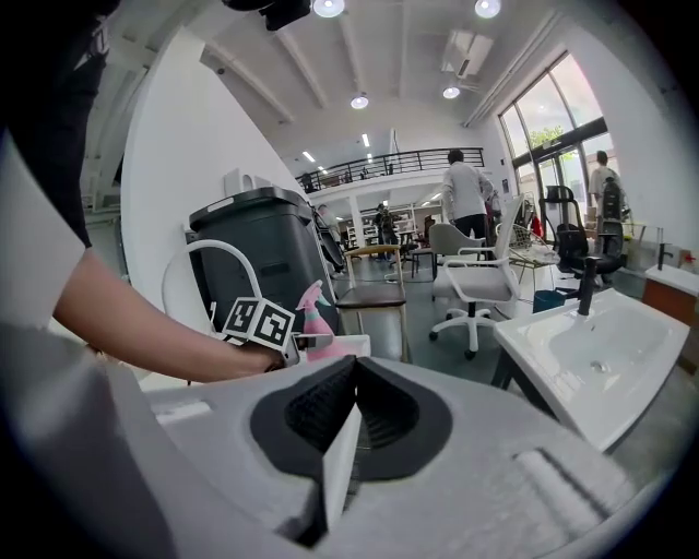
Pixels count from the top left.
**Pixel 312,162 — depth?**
About 537.1 cm.

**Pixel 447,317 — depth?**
About 125.1 cm.

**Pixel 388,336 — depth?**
About 124.9 cm.

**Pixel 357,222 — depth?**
About 538.0 cm.

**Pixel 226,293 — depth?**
About 64.4 cm.

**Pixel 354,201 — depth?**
About 526.9 cm.

